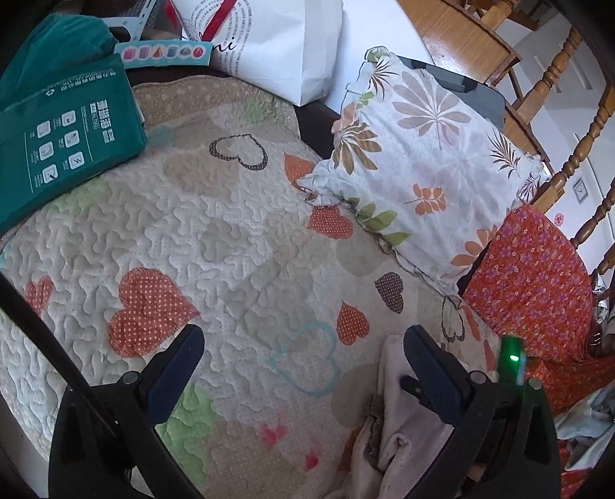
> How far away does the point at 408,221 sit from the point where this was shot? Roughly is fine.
0.41 m
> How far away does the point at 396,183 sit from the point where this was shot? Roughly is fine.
0.40 m
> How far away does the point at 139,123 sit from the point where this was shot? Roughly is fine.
0.23 m
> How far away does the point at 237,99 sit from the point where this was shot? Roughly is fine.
0.42 m
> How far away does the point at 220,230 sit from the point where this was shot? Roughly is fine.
0.28 m
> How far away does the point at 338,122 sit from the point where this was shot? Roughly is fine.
0.46 m
